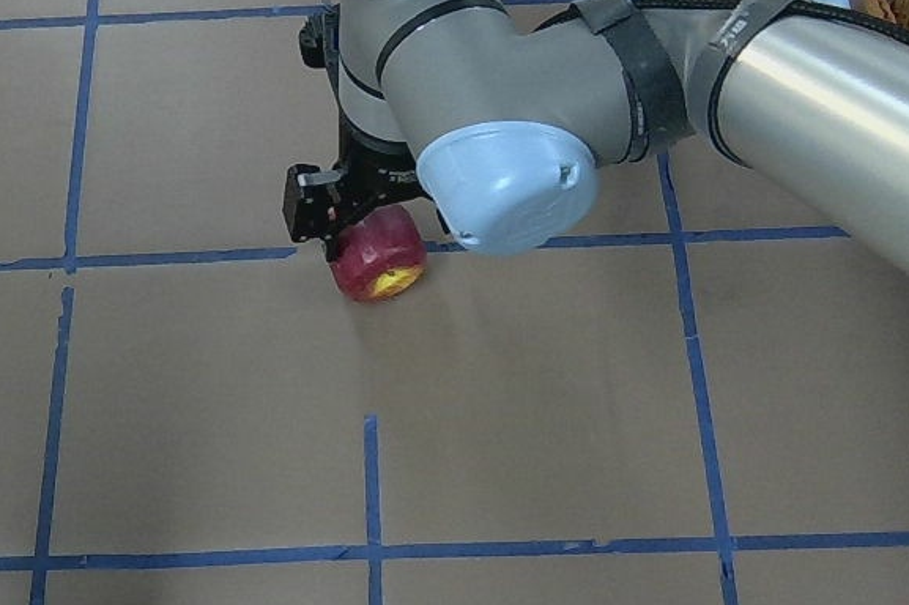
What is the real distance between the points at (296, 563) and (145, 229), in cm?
30.0
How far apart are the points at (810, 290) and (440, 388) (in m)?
0.30
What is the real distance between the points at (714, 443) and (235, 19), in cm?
53.9
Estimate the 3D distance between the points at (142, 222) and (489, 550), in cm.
38.0
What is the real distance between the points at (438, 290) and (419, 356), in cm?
5.8
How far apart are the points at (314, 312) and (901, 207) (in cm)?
51.8
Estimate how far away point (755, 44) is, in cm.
48.6
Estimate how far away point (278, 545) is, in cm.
79.1
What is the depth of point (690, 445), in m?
0.81
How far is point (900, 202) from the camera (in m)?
0.40
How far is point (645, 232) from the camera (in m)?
0.88
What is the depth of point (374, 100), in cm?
63.0
